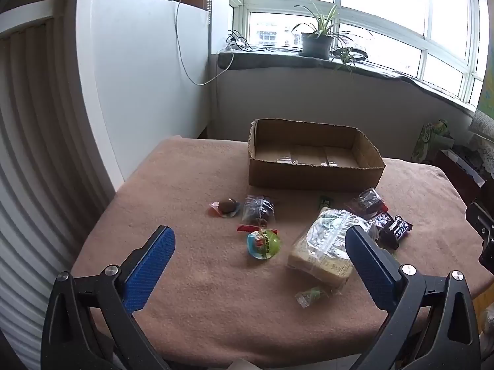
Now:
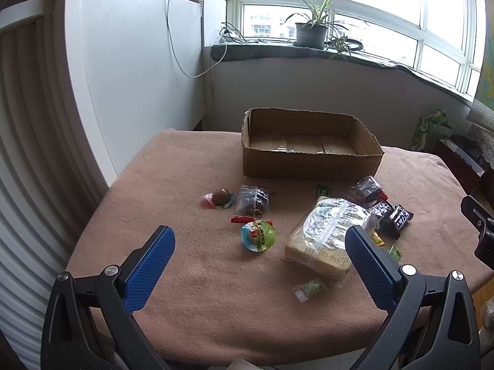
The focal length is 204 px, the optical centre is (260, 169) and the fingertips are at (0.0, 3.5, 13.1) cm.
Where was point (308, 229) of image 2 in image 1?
[311, 239]
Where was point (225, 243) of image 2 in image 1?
[231, 251]
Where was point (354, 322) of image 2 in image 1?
[352, 327]
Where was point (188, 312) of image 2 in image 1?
[195, 316]
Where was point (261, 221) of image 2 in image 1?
[266, 230]
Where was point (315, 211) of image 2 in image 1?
[318, 221]
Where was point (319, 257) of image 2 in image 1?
[321, 266]
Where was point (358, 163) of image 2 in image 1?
[360, 175]
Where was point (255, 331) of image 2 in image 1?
[259, 335]
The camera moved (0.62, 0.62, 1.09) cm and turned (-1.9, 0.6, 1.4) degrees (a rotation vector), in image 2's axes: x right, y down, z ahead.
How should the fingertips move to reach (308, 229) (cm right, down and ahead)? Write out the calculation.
Same point in image 1: (311, 239)
Lens distortion: small
With the camera's turn undone = (311, 239) rotated by (1.9, -0.6, -1.4) degrees = (310, 230)
Disparity in x = 310 - 308 = 2 px, too small to triangulate
Depth by eye: about 23.0 cm
Right of the camera: about 5.7 cm
Down from the camera: about 7.2 cm
Offset = (right, down, depth) - fingertips = (5.7, 7.2, 23.0) - (0.0, 3.5, 13.1) = (5.7, 3.7, 9.9) cm
Between the fingers? no
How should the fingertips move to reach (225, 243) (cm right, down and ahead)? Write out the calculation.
Same point in image 1: (231, 251)
Lens distortion: small
With the camera's turn undone = (231, 251) rotated by (1.9, -0.6, -1.4) degrees = (231, 244)
Disparity in x = 231 - 225 = 6 px, too small to triangulate
Depth by eye: about 24.8 cm
Right of the camera: about -4.5 cm
Down from the camera: about 9.7 cm
Offset = (right, down, depth) - fingertips = (-4.5, 9.7, 24.8) - (0.0, 3.5, 13.1) = (-4.5, 6.2, 11.7) cm
Between the fingers? no
